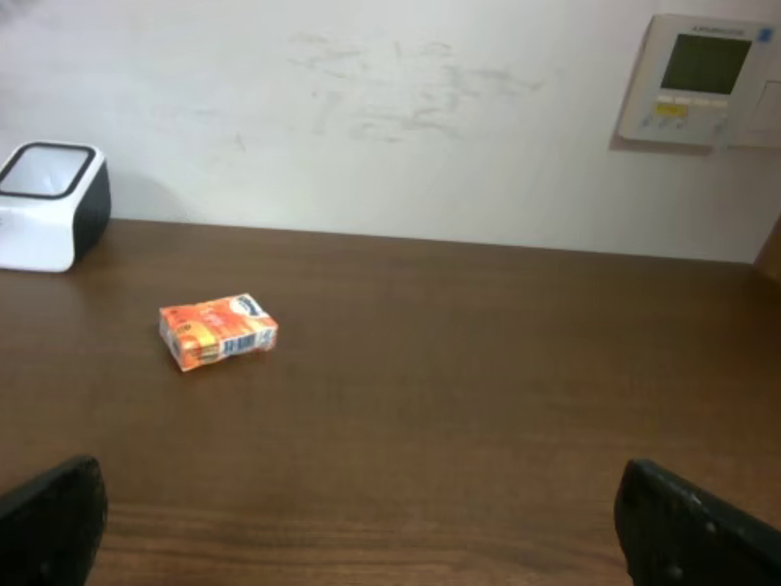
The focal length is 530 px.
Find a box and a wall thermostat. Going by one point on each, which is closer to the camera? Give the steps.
Box: pixel (212, 331), depth ≈ 38.6 cm
Wall thermostat: pixel (697, 83), depth ≈ 59.0 cm
Compare the depths: 38.6 < 59.0
Closer to the camera: box
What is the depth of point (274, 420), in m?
0.349
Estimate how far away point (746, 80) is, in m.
0.592
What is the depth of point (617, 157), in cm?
62.6
